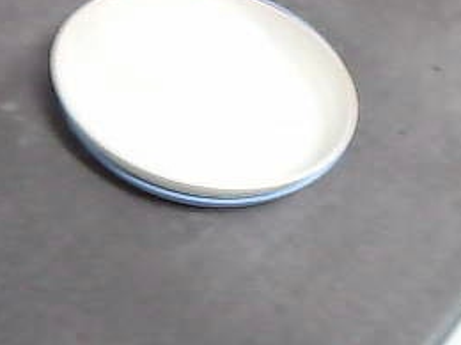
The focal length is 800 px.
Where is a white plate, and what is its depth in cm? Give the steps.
Location: (197, 84)
Edge pixels: (55, 90), (355, 90)
Size in the image = 355 − 55 = 300 px
True size ≈ 20.4 cm
Depth = focal length × true size ÷ size in the image = 800 × 20.4 ÷ 300 = 54.4 cm
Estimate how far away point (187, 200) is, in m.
0.50
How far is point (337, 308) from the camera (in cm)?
48.7
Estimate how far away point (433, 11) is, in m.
0.68
